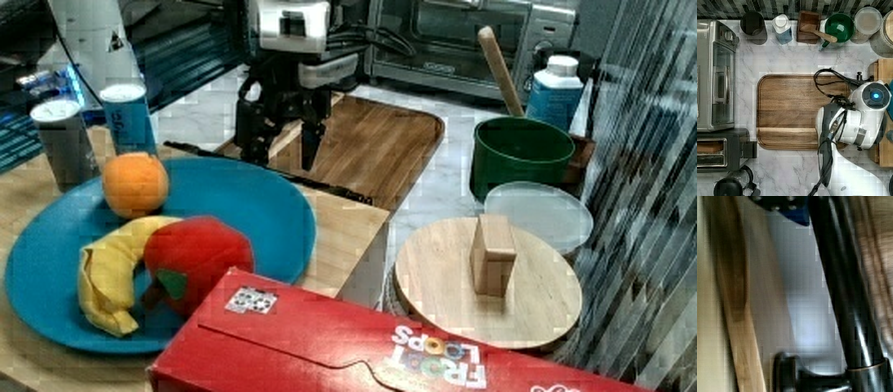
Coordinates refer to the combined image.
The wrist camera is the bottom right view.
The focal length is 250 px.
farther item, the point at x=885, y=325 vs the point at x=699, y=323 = point at x=885, y=325
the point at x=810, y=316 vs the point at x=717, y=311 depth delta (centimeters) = 11.9
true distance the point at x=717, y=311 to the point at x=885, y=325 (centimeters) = 14.4
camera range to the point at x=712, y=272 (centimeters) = 10.7
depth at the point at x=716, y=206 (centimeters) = 11.6
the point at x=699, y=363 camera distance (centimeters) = 10.3
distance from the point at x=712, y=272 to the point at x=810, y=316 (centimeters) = 12.9
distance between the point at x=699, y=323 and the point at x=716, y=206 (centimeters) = 5.2
